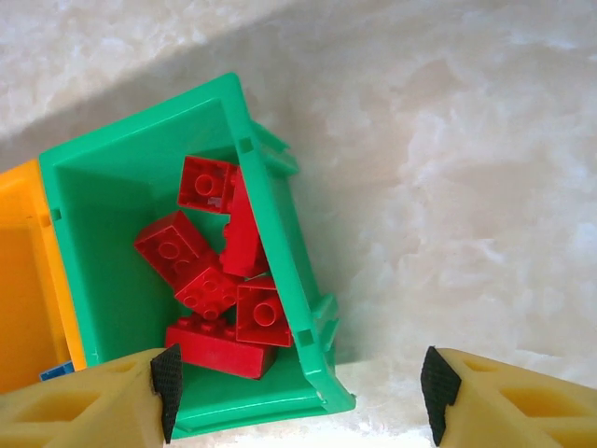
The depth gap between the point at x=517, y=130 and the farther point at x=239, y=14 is 41 mm.
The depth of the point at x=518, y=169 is 207 mm.
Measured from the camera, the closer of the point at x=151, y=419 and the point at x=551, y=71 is the point at x=151, y=419.
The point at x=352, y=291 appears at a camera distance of 232 mm.
